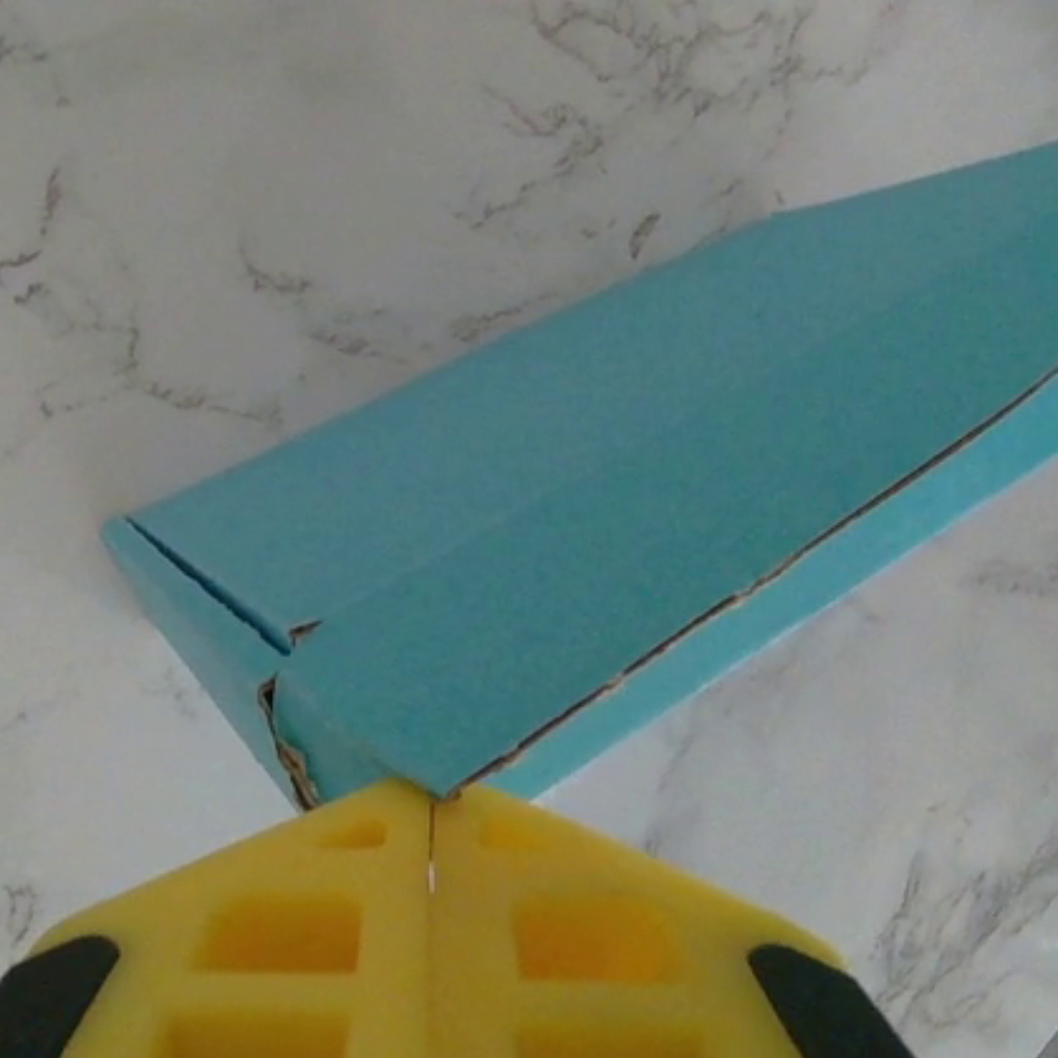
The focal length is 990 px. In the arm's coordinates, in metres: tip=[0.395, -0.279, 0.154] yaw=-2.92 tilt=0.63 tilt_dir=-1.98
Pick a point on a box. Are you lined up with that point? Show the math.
Box: pixel (680, 486)
Spot straight below the gripper: (339, 766)
Gap right in the picture: about 0.041 m
Gap up in the picture: about 0.036 m
Picture right, in the arm's axes = (cos(yaw), sin(yaw)) = (cos(-2.92), sin(-2.92)) = (-0.976, -0.220)
Picture up, in the arm's axes = (-sin(yaw), cos(yaw)) = (0.220, -0.976)
Move = gap right * picture right + gap up * picture up = 0.041 * (-0.976, -0.220) + 0.036 * (0.220, -0.976) = (-0.032, -0.044) m
New position = tip + move = (0.395, -0.279) + (-0.032, -0.044) = (0.363, -0.323) m
Length of the move = sqrt((-0.032)^2 + (-0.044)^2) = 0.054 m
Lined up (within 0.02 m)? 0.054 >= 0.02, so no
